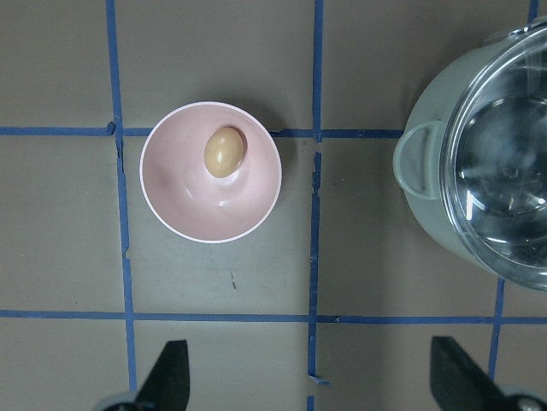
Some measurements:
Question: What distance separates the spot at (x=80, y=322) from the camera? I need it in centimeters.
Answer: 51.8 cm.

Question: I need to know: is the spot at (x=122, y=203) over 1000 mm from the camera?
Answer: No.

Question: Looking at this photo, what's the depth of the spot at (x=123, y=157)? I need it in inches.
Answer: 18.9 in.

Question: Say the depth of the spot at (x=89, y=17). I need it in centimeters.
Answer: 45.3 cm.

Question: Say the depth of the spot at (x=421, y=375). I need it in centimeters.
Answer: 52.6 cm.

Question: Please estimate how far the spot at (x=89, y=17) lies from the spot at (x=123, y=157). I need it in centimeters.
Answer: 16.2 cm.

